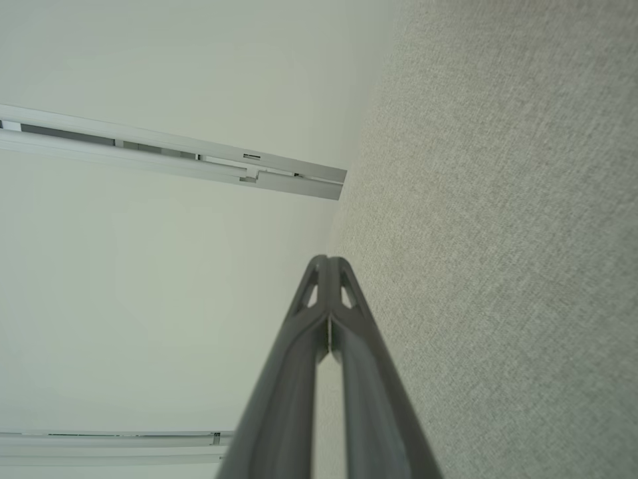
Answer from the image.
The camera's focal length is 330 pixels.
Distance of the surface at 232,204 from the lens, in cm? Roughly is fine. -> 64
Distance of the surface at 393,120 from the lens, in cm? Roughly is fine. -> 29
Distance of the surface at 304,367 from the lens, in cm? Roughly is fine. -> 7
Distance of the surface at 300,44 from the lens, in cm? Roughly is fine. -> 55
